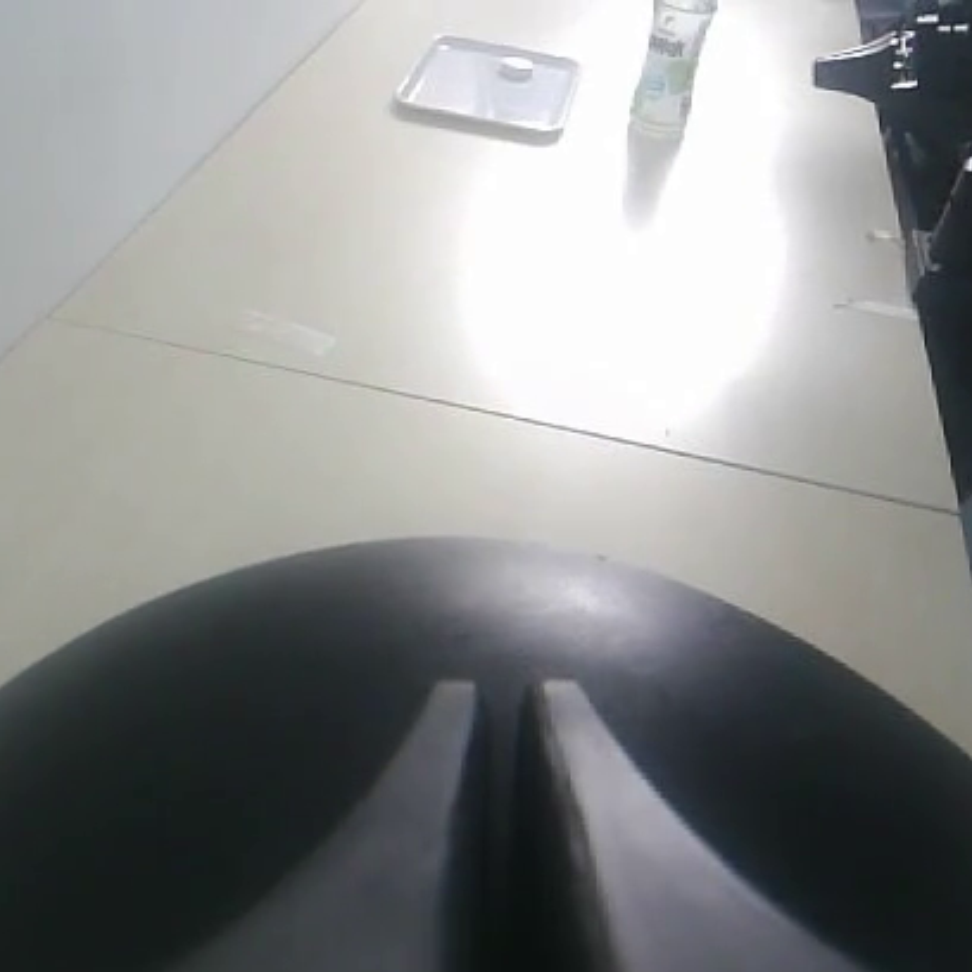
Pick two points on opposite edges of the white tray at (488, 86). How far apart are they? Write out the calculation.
Physical size: about 17.7 cm
Opposite edges: (409, 73), (570, 104)
Size in pixels = sqrt((570 - 409)^2 + (104 - 73)^2) = 164 px
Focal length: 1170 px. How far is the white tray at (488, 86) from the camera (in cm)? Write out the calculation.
Depth = focal length * physical size / size in pixels = 1170 * 17.7 / 164 = 126.3 cm
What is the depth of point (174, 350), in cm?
84.7
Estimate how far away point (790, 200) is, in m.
1.124
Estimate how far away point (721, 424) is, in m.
0.837
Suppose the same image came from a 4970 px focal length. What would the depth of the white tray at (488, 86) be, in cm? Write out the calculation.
Depth = focal length * physical size / size in pixels = 4970 * 17.7 / 164 = 536.4 cm
